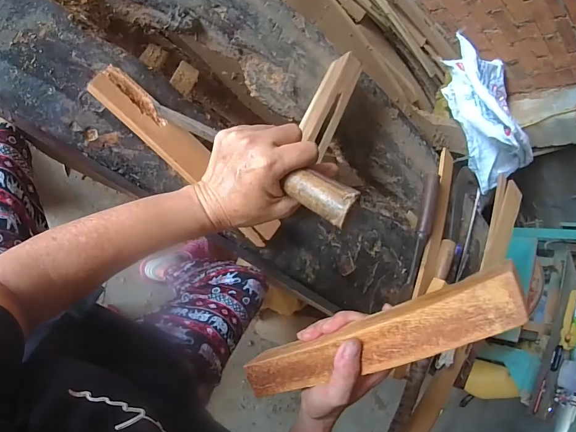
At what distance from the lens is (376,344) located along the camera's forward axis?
0.297 meters

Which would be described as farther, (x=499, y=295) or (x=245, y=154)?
(x=245, y=154)

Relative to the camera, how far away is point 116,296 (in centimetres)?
102.5

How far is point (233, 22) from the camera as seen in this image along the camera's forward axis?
1.665 ft

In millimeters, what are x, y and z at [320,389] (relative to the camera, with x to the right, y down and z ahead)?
(35, 154, 320)

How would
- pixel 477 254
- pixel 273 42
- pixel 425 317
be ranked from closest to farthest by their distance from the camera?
pixel 425 317
pixel 273 42
pixel 477 254

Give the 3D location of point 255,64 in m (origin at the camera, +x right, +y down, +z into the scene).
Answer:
(-0.041, -0.227, 0.539)

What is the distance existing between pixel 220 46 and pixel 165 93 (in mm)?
134

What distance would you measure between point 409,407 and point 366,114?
0.542m

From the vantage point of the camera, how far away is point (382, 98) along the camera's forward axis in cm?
68.0

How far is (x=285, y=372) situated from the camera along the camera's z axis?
355 millimetres

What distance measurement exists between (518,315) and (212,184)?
0.270 meters

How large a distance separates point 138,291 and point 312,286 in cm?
70.3

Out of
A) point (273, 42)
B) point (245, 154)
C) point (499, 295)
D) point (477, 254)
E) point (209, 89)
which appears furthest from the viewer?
point (477, 254)

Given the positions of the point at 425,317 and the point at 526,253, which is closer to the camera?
the point at 425,317

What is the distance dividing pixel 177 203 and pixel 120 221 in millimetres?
52

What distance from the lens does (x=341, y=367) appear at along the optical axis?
0.976ft

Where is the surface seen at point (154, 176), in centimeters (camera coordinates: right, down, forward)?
(-15.4, -4.8, 42.6)

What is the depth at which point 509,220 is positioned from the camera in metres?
0.928

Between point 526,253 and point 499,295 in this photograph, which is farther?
point 526,253

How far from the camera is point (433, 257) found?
71.9 cm

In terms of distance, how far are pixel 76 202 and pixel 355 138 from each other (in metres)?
0.783

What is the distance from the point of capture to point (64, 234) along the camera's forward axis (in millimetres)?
268
